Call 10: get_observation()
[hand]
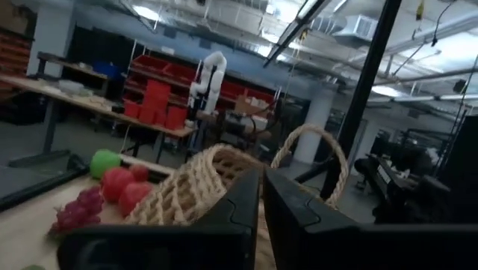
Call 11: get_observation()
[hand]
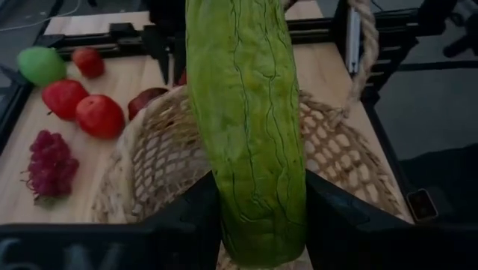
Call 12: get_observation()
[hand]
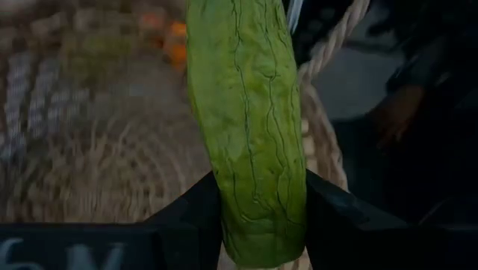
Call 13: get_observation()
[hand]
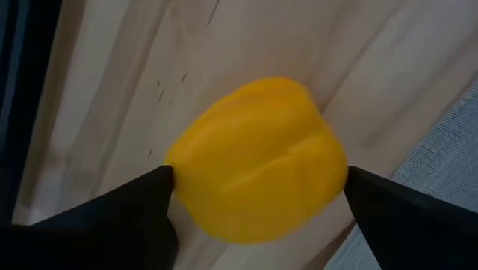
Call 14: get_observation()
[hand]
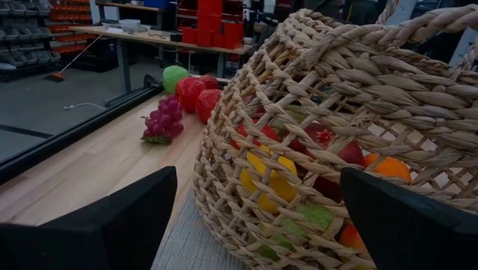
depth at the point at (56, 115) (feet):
7.7
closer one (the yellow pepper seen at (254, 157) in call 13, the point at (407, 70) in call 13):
yellow pepper seen at (254, 157) in call 13
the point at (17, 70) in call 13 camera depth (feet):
0.5
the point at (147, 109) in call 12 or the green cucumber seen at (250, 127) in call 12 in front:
green cucumber seen at (250, 127) in call 12
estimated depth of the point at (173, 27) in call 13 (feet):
0.5
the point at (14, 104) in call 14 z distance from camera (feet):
8.1
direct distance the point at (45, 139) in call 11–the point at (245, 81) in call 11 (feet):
1.5
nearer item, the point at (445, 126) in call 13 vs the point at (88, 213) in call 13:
point at (88, 213) in call 13
